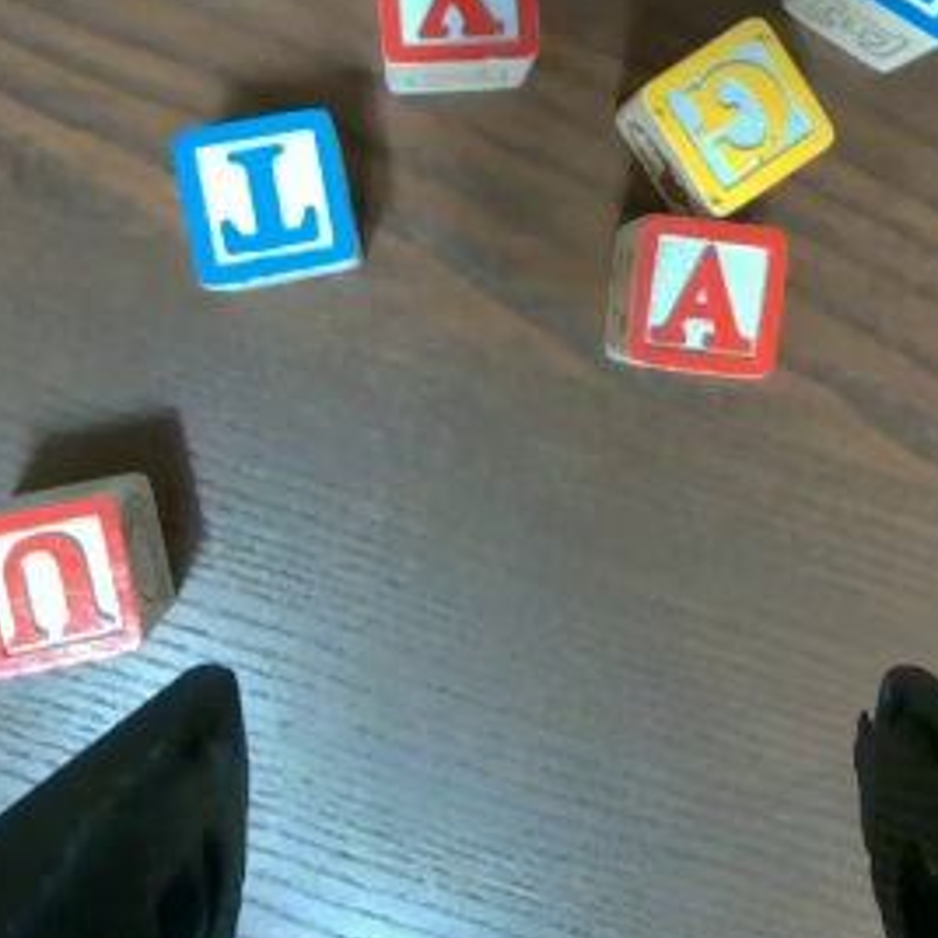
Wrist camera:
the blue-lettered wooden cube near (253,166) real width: 31mm
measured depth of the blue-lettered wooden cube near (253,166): 215mm
